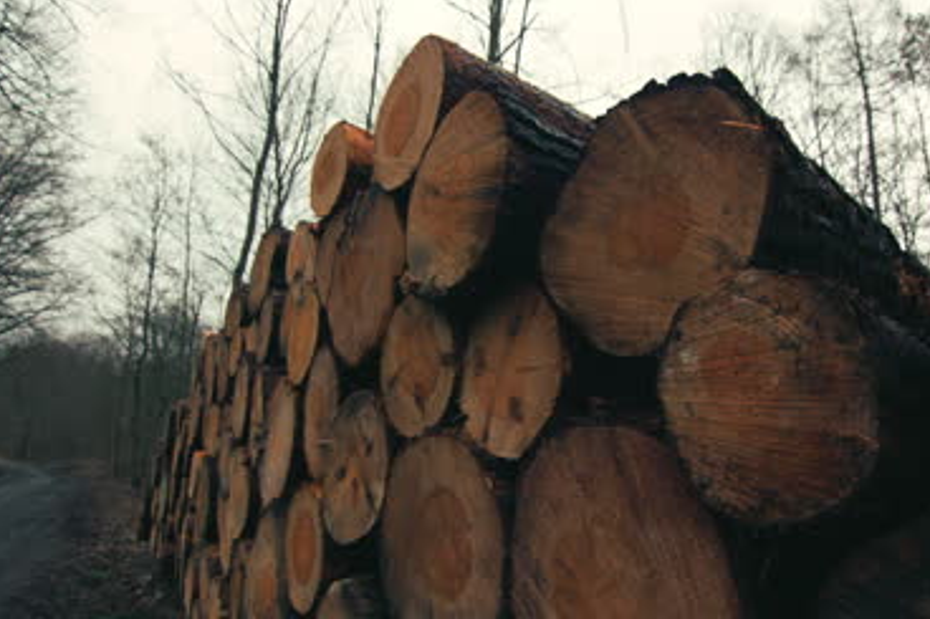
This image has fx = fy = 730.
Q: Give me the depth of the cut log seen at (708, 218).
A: The camera is 3.8 feet from the cut log seen at (708, 218).
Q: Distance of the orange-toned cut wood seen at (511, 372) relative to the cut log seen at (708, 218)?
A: Roughly 1.8 feet.
